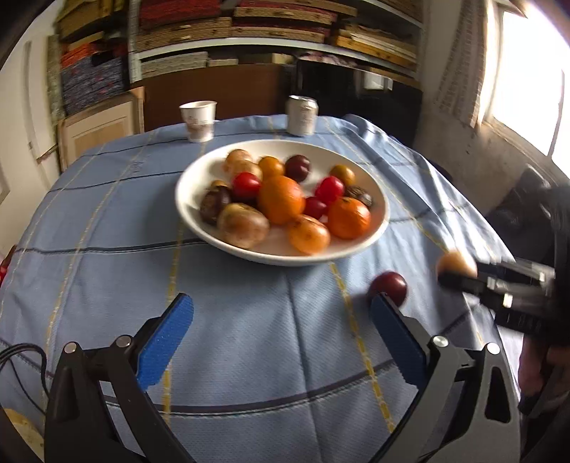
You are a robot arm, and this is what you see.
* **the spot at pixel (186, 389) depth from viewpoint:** 12.0 centimetres.
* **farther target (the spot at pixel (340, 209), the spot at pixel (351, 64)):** The spot at pixel (351, 64).
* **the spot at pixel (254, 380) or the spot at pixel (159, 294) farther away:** The spot at pixel (159, 294).
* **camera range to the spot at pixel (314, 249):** 19.2 centimetres.
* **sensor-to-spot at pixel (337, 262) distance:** 21.9 centimetres.
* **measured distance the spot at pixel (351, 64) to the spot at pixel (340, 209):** 149.1 centimetres.
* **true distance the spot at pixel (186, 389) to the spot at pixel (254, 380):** 5.2 centimetres.
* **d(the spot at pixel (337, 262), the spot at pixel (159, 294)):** 17.8 centimetres.
